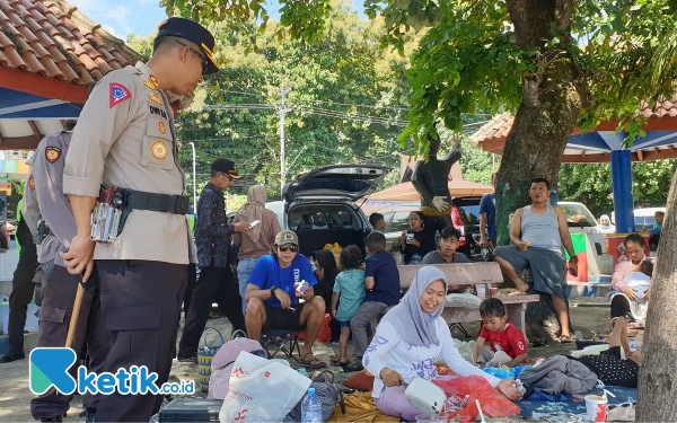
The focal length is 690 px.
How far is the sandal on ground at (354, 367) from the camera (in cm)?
689.5
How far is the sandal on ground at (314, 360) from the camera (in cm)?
696.5
